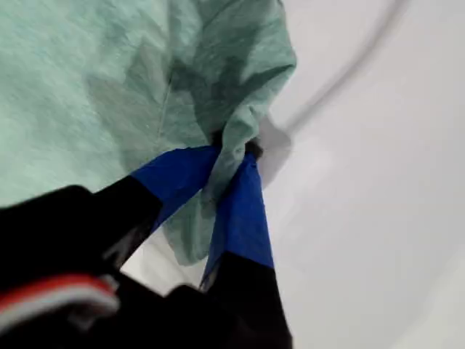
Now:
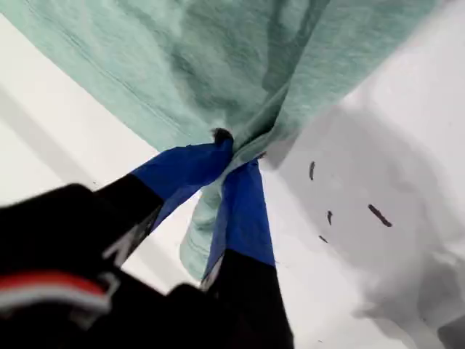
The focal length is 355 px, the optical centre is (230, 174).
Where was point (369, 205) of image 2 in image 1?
hidden
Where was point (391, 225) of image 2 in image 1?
hidden
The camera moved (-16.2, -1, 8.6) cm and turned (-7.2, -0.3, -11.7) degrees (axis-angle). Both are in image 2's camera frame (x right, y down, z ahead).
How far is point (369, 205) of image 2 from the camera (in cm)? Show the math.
Same point in image 1: hidden, so can't triangulate
Depth by eye: about 16.9 cm
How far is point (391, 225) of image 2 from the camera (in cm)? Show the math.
Same point in image 1: hidden, so can't triangulate
Depth by eye: about 17.1 cm
